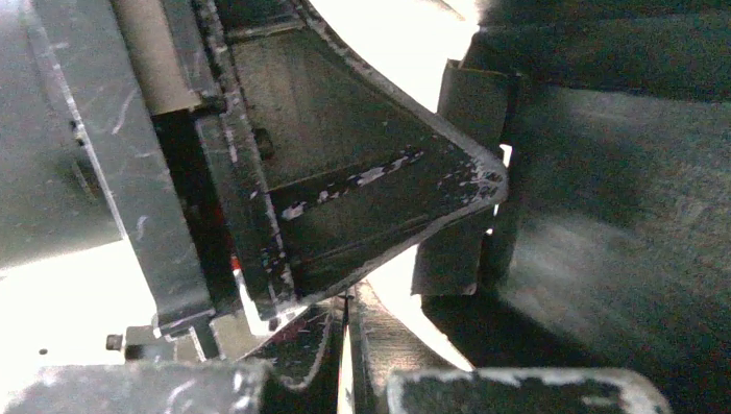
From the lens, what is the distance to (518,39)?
127 mm

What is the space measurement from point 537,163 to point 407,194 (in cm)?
5.0

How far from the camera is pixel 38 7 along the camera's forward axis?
6.4 centimetres

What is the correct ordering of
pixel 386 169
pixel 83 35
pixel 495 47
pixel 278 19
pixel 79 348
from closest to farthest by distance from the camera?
pixel 83 35, pixel 278 19, pixel 386 169, pixel 495 47, pixel 79 348

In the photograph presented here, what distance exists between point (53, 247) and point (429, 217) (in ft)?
0.287

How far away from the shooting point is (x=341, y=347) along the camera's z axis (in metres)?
0.090

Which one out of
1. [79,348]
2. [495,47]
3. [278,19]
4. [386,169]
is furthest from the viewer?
[79,348]

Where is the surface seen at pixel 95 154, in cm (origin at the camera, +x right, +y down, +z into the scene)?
(-4.3, -0.8, 7.1)

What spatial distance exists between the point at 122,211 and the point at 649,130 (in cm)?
11.4

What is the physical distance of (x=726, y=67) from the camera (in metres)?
0.090

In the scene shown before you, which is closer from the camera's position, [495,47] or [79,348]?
[495,47]

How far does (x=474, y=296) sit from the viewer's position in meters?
0.169

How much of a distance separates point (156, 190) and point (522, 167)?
0.112 m

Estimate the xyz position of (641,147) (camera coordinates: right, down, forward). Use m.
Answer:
(0.067, -0.014, 0.109)

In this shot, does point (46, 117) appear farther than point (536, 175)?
No

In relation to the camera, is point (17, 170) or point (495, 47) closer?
point (17, 170)

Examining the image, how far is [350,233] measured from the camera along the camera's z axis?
112mm

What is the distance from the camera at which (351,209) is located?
11.0 centimetres

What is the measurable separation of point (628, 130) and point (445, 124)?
45mm

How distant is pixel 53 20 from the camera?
0.065 metres

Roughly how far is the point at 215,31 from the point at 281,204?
0.038 meters

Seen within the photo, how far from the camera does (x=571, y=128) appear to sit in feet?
0.421

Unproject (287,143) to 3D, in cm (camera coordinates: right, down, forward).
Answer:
(-1.7, -1.4, 9.9)
